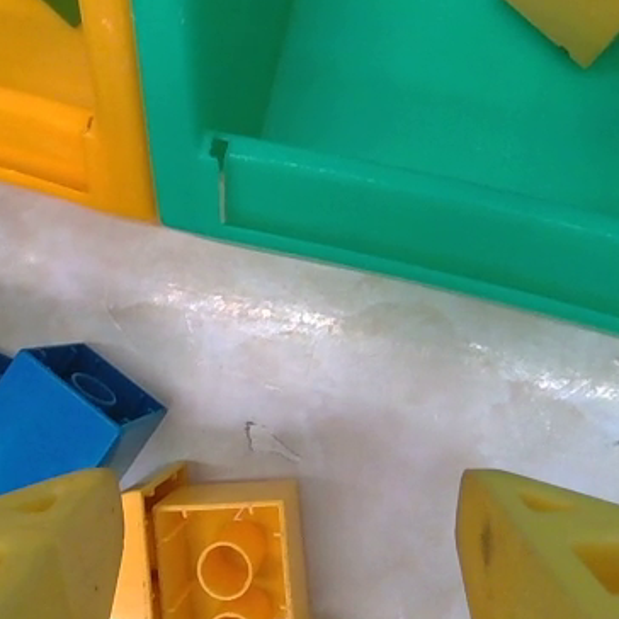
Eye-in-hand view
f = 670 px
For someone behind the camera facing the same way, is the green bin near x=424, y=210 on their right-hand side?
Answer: yes
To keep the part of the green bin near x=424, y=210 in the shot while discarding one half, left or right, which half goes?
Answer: left
